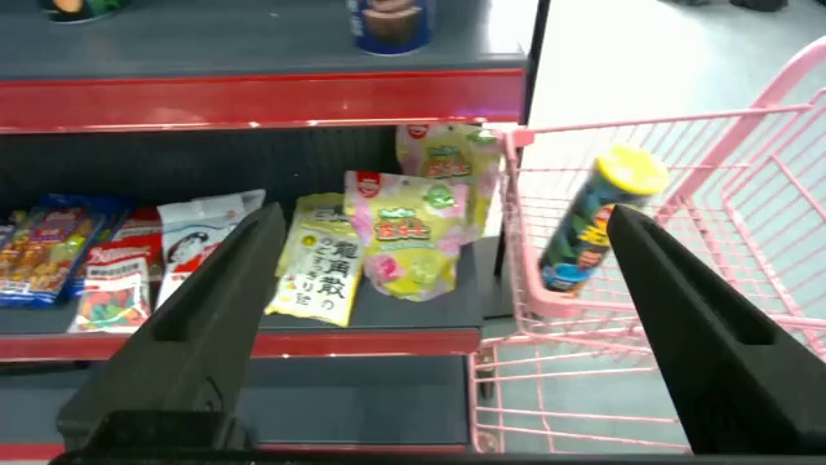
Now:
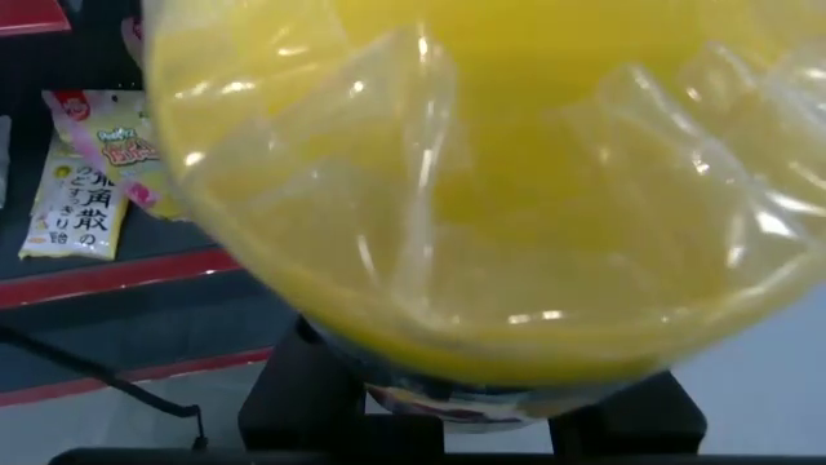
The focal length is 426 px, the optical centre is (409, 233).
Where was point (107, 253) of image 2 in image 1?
[342, 320]
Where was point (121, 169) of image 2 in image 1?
[382, 244]
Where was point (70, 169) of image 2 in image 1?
[315, 239]
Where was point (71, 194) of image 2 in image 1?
[315, 261]
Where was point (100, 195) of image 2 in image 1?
[339, 265]
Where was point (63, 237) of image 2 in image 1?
[307, 299]
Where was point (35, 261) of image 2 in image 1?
[280, 318]
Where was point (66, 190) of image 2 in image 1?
[311, 257]
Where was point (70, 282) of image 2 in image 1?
[301, 343]
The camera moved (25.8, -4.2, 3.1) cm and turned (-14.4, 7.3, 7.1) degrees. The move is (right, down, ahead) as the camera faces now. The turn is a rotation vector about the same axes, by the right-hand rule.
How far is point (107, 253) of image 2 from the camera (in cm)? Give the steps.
Match in image 1: (342, 320)
Lens distortion: small
With the camera's turn undone = (342, 320) rotated by (14.4, -7.3, -7.1) degrees = (292, 224)
Shift in x = 292 − 107 = 185 px
Pixels from centre = 292 − 409 = -117 px
Depth = (focal length × move right − pixels from centre × move ahead) ÷ shift = (426 × 25.8 − (-117) × 3.1) ÷ 185 = (10990.8 − (-362.7)) ÷ 185 = 11353.5 ÷ 185 = 61.4 cm
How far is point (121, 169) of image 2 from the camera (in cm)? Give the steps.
Match in image 1: (382, 244)
Lens distortion: small
With the camera's turn undone = (382, 244) rotated by (14.4, -7.3, -7.1) degrees = (320, 142)
Shift in x = 320 − 121 = 199 px
Pixels from centre = 320 − 409 = -89 px
Depth = (focal length × move right − pixels from centre × move ahead) ÷ shift = (426 × 25.8 − (-89) × 3.1) ÷ 199 = (10990.8 − (-275.9)) ÷ 199 = 11266.7 ÷ 199 = 56.6 cm
